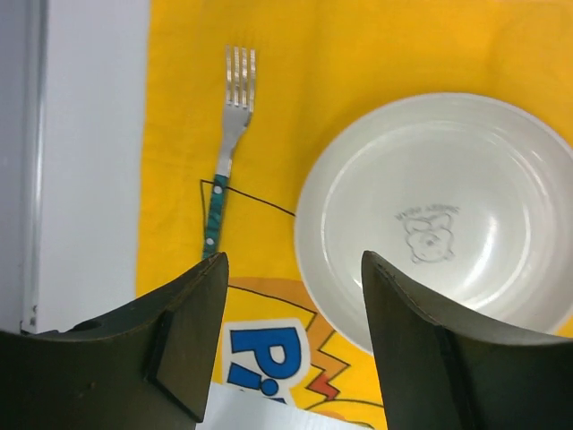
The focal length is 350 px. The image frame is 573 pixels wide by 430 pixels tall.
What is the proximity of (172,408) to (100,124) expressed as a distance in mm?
305

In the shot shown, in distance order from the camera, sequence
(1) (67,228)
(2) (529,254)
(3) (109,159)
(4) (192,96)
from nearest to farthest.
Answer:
(2) (529,254) → (4) (192,96) → (3) (109,159) → (1) (67,228)

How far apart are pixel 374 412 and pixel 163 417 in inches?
10.82

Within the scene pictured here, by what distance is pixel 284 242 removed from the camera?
11.60 inches

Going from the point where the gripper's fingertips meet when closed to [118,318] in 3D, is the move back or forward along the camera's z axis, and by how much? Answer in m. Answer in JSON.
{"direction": "back", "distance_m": 0.070}

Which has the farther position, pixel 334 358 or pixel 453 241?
pixel 334 358

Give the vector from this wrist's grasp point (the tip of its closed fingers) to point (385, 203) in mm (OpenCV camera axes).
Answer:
(71, -28, 118)

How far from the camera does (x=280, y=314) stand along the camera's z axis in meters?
0.31

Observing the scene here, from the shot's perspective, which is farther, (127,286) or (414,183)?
(127,286)

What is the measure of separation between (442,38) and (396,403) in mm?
240

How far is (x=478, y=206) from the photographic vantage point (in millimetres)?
252

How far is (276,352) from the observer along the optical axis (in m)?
0.32

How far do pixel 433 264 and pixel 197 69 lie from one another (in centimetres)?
24.5

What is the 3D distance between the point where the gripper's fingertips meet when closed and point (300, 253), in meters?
0.12

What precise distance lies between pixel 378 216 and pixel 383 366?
169 mm

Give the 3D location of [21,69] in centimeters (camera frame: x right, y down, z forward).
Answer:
(-27.1, -14.6, 34.7)

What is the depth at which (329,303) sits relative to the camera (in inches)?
10.80

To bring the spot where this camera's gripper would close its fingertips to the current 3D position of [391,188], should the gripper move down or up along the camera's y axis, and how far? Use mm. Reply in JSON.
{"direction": "up", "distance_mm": 40}

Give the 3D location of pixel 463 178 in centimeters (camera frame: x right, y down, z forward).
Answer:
(12.4, -2.7, 25.0)

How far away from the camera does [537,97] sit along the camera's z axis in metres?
0.23

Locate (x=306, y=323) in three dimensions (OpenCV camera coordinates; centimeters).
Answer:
(1.3, 9.4, 30.3)

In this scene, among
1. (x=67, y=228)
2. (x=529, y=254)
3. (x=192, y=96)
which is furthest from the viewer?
(x=67, y=228)

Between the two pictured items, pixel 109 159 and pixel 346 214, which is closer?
pixel 346 214

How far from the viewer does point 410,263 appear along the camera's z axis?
271 mm

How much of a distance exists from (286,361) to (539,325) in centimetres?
20.0

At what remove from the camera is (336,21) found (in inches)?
10.04

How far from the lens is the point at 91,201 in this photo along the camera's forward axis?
33.6 cm
